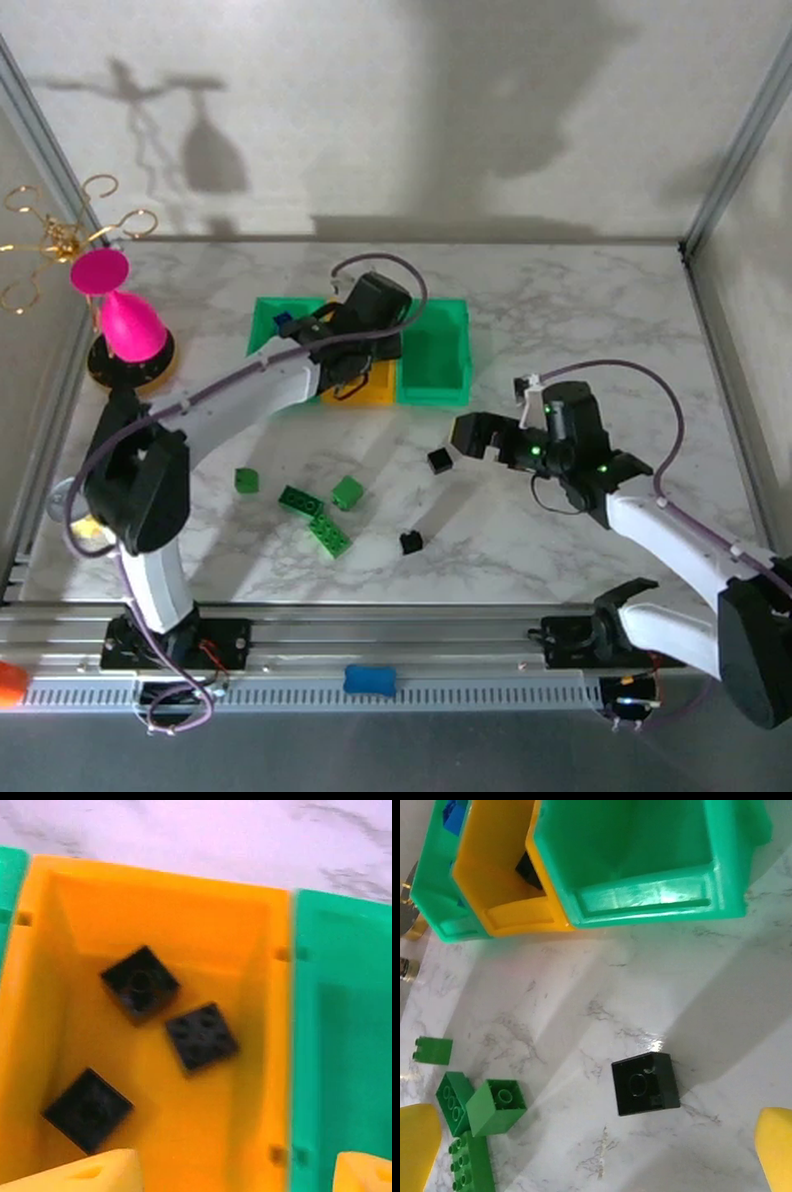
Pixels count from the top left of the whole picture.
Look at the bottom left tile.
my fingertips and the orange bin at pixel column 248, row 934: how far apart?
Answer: about 0.161 metres
